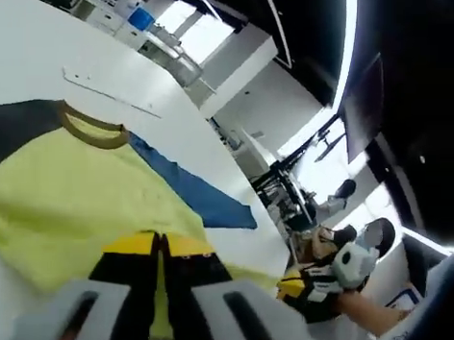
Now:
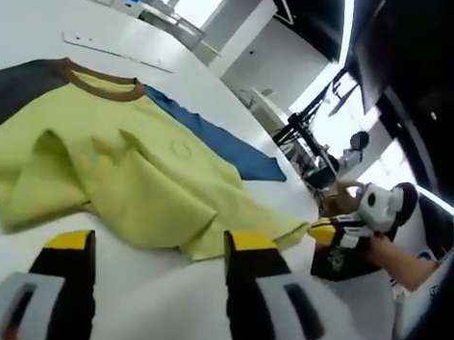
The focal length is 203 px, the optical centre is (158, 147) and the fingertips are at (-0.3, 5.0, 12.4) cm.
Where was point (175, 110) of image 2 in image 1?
[153, 159]
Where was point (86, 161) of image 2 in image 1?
[69, 204]
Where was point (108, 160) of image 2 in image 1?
[88, 204]
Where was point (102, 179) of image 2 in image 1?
[82, 221]
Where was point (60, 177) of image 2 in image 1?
[47, 216]
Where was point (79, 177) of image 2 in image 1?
[63, 218]
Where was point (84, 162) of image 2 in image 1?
[68, 205]
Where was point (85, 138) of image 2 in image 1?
[71, 182]
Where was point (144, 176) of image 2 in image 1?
[117, 222]
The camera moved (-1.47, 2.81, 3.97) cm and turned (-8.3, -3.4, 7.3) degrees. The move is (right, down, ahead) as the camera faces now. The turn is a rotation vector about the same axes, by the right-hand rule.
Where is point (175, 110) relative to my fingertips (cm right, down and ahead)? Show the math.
Match in image 1: (153, 159)
Lens distortion: small
With the camera's turn undone = (153, 159) rotated by (8.3, 3.4, -7.3) degrees = (165, 129)
Parallax in y = 129 - 110 = 19 px
Pixels from centre = 129 - 147 = -18 px
Depth = (focal length × move down - pixels from centre × move ahead) / parallax = (203 × 2.81 - (-18) × 3.97) / 19 = (570.43 - (-71.46)) / 19 = 641.89 / 19 = 33.8 cm
Right of the camera = (x - centre x) × depth / focal length = (175 - 158) × 33.8 / 203 = 2.8 cm
Down from the camera = (y - centre y) × depth / focal length = (110 - 147) × 33.8 / 203 = -6.2 cm
From the fingertips = (right, down, depth) - fingertips = (2.8, -6.2, 33.8) - (-0.3, 5.0, 12.4) = (3.1, -11.2, 21.4) cm
Between the fingers? no
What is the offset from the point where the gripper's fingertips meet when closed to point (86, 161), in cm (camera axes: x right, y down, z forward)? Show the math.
Match in image 1: (69, 204)
Lens distortion: too large to triangulate
Depth ≈ 13.7 cm
Right of the camera ≈ -5.1 cm
Down from the camera ≈ 1.0 cm
From the fingertips = (right, down, depth) - fingertips = (-5.1, 1.0, 13.7) - (-0.3, 5.0, 12.4) = (-4.8, -4.0, 1.3) cm
Between the fingers? no
